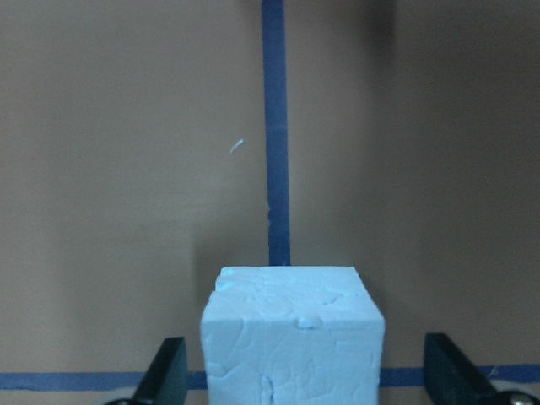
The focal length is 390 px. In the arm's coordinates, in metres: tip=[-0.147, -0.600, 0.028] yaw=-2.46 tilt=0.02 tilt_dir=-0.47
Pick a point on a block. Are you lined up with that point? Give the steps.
Block: pixel (291, 335)
Spot straight below the gripper: (302, 344)
Gap right in the image ≈ -0.005 m
Gap up in the image ≈ 0.019 m
Image right, in the arm's axes = (cos(yaw), sin(yaw)) = (cos(-2.46), sin(-2.46)) = (-0.777, -0.630)
Image up, in the arm's axes = (-sin(yaw), cos(yaw)) = (0.630, -0.777)
Move = gap right × image right + gap up × image up = -0.005 × (-0.777, -0.630) + 0.019 × (0.630, -0.777) = (0.016, -0.012) m
Goal = tip + move = (-0.147, -0.600) + (0.016, -0.012) = (-0.131, -0.612) m
Length of the move = √(0.016² + (-0.012)²) = 0.02000 m
Lined up (within 0.02 m)? 0.02000 ≥ 0.02, so no
